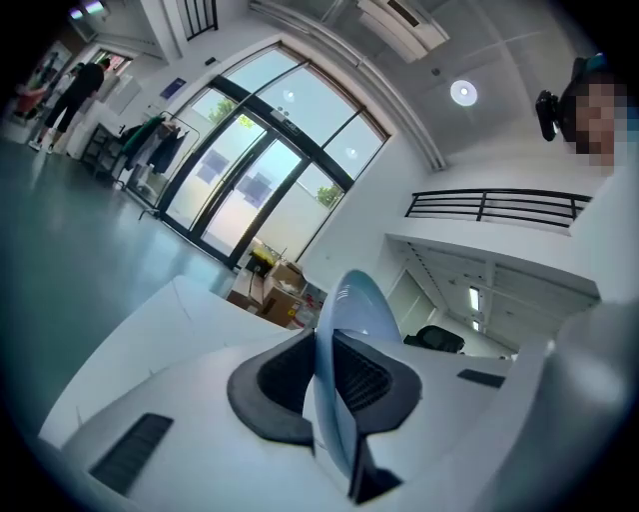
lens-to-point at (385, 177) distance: 2.81 m
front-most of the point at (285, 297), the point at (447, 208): the point at (285, 297)
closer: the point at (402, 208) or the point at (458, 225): the point at (458, 225)
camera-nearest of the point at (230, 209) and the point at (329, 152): the point at (230, 209)
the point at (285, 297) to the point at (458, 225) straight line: 2.73 m
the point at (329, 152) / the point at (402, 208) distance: 1.99 m
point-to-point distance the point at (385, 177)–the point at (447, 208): 1.38 m
